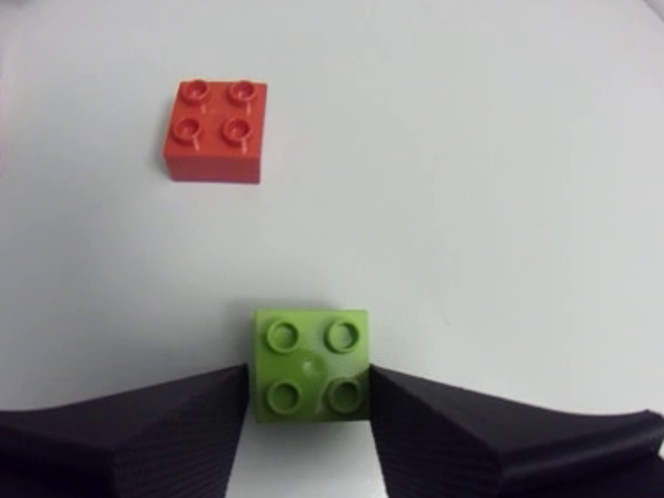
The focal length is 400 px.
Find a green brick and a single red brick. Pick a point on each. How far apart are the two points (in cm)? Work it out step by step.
Green brick: pixel (312, 364), depth ≈ 9.9 cm
Single red brick: pixel (216, 126), depth ≈ 11.8 cm
Offset in the image plane ≈ 7.6 cm
Depth offset = 11.8 - 9.9 = 1.9 cm
Straight-line distance = √(offset in the image plane² + depth offset²) = √(7.6² + 1.9²) = 7.8 cm
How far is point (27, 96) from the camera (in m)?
0.133
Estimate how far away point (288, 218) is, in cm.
13.3
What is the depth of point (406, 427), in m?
0.067
